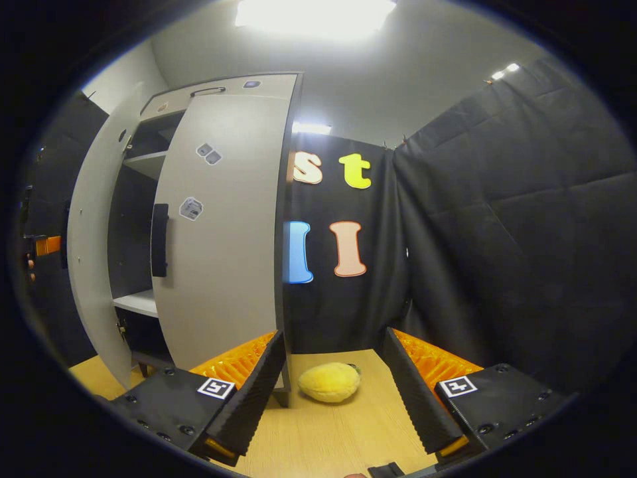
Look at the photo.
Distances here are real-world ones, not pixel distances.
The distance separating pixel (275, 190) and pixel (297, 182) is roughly 69.2 centimetres.
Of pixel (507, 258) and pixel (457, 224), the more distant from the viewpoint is pixel (457, 224).
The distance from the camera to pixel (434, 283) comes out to 86.2 centimetres.
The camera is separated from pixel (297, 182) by 104.8 centimetres.
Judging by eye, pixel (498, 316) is 51.8 centimetres from the camera.
